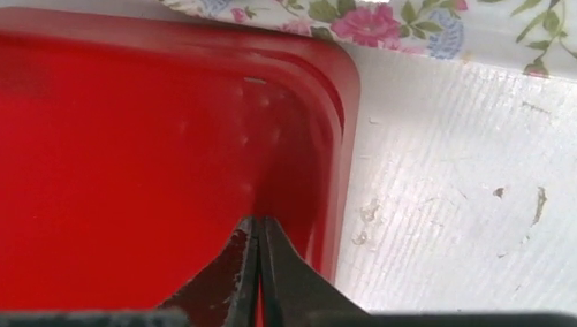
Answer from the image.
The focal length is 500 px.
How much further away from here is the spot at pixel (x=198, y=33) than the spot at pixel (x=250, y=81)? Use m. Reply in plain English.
Approximately 0.043 metres.

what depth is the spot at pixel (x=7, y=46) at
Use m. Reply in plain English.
That's 0.159 metres.

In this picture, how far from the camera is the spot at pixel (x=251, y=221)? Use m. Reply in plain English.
Maybe 0.138 metres.

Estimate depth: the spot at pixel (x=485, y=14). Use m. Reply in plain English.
The depth is 0.181 metres.

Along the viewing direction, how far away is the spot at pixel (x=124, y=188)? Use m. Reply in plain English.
The depth is 0.162 metres.

